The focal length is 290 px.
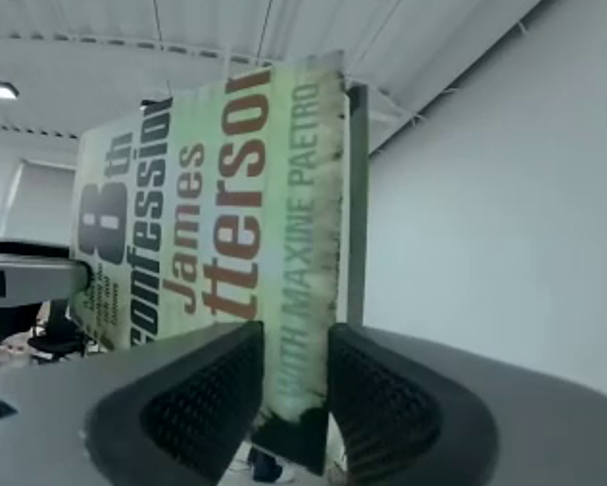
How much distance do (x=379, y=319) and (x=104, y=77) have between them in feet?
10.937

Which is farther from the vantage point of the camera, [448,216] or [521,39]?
[448,216]

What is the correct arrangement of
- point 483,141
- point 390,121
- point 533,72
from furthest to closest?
point 390,121, point 483,141, point 533,72

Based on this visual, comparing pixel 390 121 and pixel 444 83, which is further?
pixel 390 121

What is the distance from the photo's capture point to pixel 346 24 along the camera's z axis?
1.486 metres

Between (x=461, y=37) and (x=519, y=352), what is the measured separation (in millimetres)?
1906

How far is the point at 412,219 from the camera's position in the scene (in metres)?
2.318

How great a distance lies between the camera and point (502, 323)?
56.95 inches

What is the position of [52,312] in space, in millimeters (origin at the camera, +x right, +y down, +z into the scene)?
(-2874, 925, 2772)

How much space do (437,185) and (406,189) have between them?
0.405 meters

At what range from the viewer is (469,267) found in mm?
1718

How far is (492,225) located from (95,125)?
158.75 inches

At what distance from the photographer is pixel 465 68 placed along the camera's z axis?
151.0 cm

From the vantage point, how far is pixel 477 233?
166.7cm

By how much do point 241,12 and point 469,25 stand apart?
146.5 cm

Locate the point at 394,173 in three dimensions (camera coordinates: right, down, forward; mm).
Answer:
(862, -632, 2595)

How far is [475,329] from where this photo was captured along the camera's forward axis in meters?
1.630

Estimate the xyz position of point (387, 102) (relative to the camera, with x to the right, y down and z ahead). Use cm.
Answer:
(70.5, -114.2, 216.0)

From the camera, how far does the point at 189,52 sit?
1744 mm

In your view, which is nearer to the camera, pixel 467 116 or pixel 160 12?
pixel 160 12

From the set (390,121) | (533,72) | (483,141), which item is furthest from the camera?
(390,121)

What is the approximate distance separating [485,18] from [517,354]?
75.32 inches

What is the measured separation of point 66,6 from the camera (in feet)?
3.875
